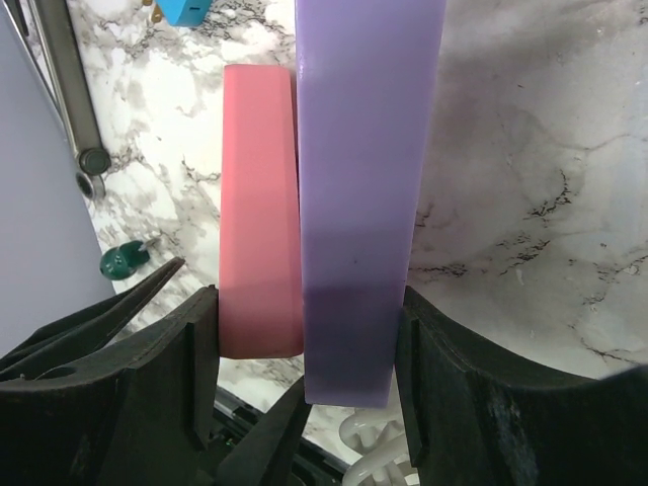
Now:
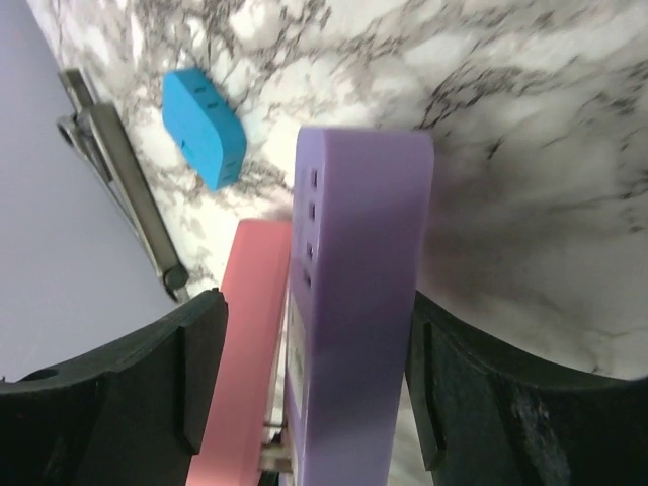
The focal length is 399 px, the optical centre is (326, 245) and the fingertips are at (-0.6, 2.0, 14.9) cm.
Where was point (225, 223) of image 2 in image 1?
[176, 82]
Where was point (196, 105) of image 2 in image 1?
out of view
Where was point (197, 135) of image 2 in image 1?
out of view
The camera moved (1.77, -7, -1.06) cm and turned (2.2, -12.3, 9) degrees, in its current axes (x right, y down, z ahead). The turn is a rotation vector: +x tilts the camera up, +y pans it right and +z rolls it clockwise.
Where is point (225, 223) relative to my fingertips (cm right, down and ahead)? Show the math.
Same point in image 1: (176, 82)
Lens distortion: small
Without the rotation = (176, 82) rotated by (-2.2, 12.3, -9) degrees = (248, 126)
Parallax in y = 126 - 223 = -97 px
Pixels from centre = 126 - 245 = -119 px
Depth = (focal length * move down - pixels from centre * move ahead) / parallax = (399 * (-7) - (-119) * (-1.06)) / (-97) = (-2793 - 126.14) / (-97) = -2919.14 / (-97) = 30.1 cm
Right of the camera = (x - centre x) * depth / focal length = (225 - 326) * 30.1 / 399 = -7.6 cm
Down from the camera = (y - centre y) * depth / focal length = (223 - 245) * 30.1 / 399 = -1.7 cm
Offset = (right, down, depth) - fingertips = (-7.6, -1.7, 30.1) - (-0.6, 2.0, 14.9) = (-7.0, -3.7, 15.2) cm
Would closing now pinch that exact spot? no
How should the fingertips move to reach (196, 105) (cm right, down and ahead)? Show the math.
Same point in image 1: out of view, so can't triangulate
Depth ≈ 21.8 cm
Right of the camera = (x - centre x) * depth / focal length = (196 - 326) * 21.8 / 399 = -7.1 cm
Down from the camera = (y - centre y) * depth / focal length = (105 - 245) * 21.8 / 399 = -7.6 cm
Offset = (right, down, depth) - fingertips = (-7.1, -7.6, 21.8) - (-0.6, 2.0, 14.9) = (-6.5, -9.6, 6.9) cm
Would closing now pinch that exact spot? no
